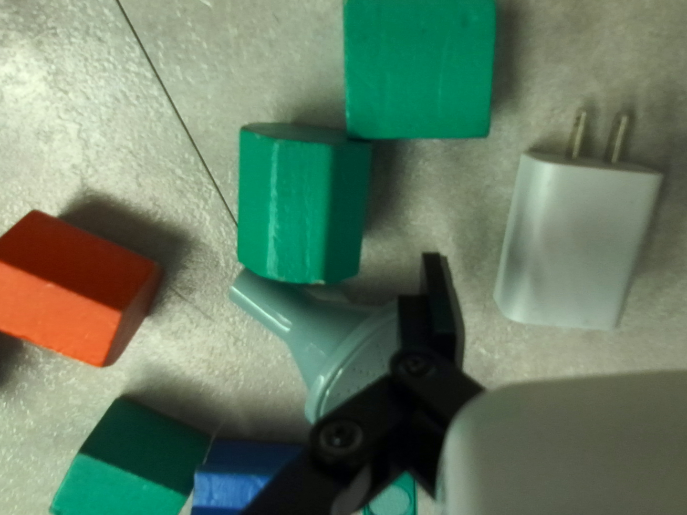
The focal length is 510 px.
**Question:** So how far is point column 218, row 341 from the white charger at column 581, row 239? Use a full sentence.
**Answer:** Taking depth into account, point column 218, row 341 and the white charger at column 581, row 239 are 5.3in apart.

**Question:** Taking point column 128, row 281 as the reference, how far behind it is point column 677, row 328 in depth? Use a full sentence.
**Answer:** From the camera, point column 677, row 328 is more distant than point column 128, row 281 by 1.1in.

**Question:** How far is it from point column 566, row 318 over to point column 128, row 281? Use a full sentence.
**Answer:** Taking depth into account, point column 566, row 318 and point column 128, row 281 are 5.5in apart.

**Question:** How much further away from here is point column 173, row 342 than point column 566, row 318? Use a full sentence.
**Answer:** The extra depth of point column 173, row 342 over point column 566, row 318 is 1.4in.

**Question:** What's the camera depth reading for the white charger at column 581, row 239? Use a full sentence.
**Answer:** The picture puts the white charger at column 581, row 239 at a depth of 6.1in.

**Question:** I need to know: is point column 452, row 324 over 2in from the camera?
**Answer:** Yep

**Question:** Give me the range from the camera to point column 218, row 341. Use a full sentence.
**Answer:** The depth of point column 218, row 341 is 7.8in.

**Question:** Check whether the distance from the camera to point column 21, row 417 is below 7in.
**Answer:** Nope

